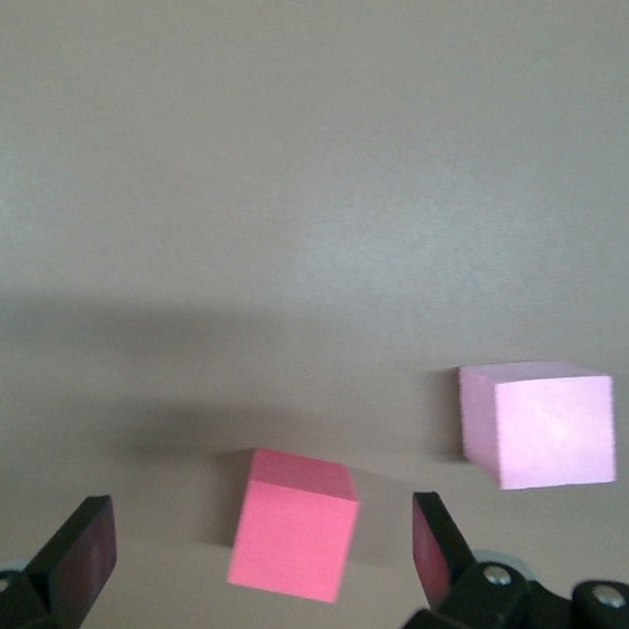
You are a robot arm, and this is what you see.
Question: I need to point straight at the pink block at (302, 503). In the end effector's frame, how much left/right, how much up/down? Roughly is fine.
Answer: Right 14 millimetres; down 52 millimetres

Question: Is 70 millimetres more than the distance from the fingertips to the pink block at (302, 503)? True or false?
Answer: False

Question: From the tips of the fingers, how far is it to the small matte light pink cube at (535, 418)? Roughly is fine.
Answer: Around 172 millimetres

